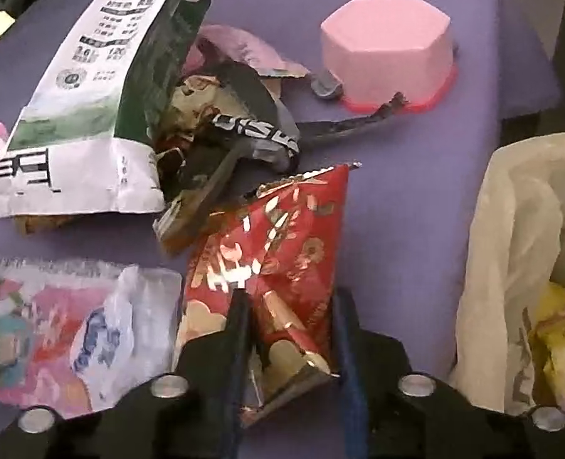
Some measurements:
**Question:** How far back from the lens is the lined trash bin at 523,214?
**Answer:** 15.3 centimeters.

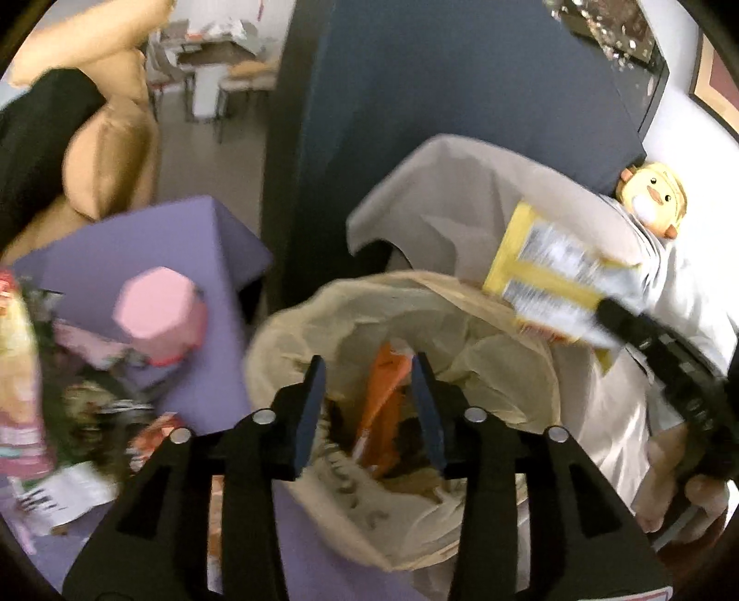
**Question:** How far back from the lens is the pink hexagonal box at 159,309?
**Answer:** 15.1 centimeters.

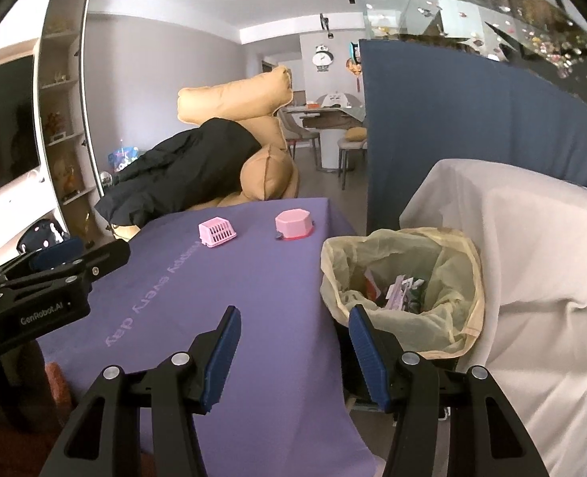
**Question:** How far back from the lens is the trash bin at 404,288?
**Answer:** 36.9 centimeters.

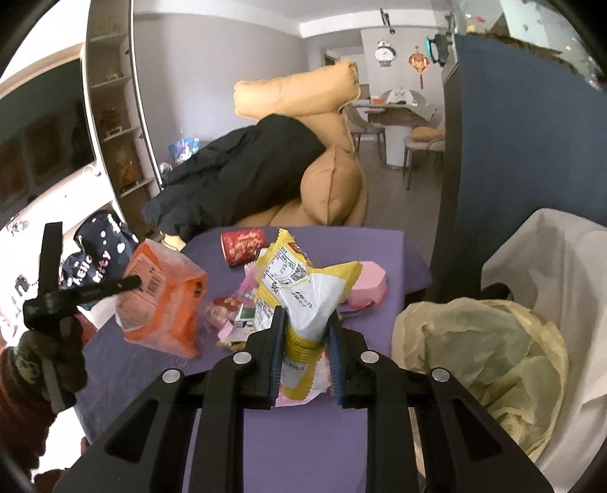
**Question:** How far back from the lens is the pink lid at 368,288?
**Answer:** 28.9 centimeters.

